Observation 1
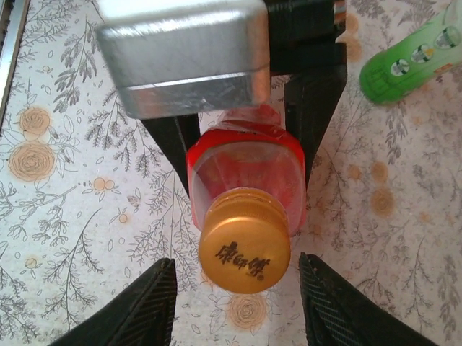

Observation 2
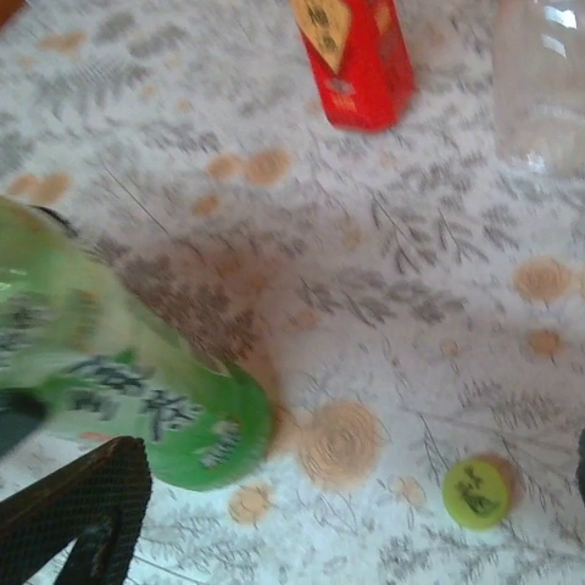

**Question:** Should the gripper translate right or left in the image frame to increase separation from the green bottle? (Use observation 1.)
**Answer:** left

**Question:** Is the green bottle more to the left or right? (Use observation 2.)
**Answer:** left

